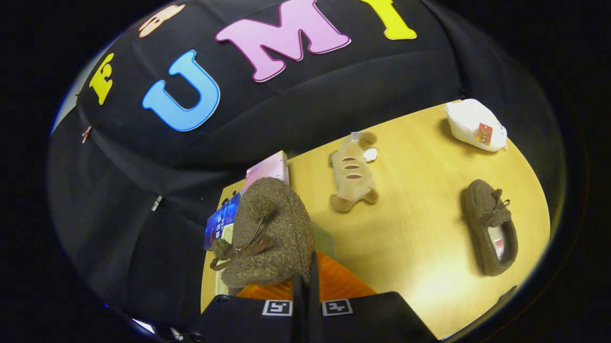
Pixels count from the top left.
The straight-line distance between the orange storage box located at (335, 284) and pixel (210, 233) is 66.4 centimeters.
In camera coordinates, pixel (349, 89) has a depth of 55.3 centimeters.
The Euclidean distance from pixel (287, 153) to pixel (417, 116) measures 53.6 centimeters.
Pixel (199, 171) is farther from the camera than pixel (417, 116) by 30.6 centimeters.
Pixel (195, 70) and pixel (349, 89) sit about 55.1 centimeters from each other.
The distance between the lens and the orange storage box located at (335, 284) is 8.3 centimeters.
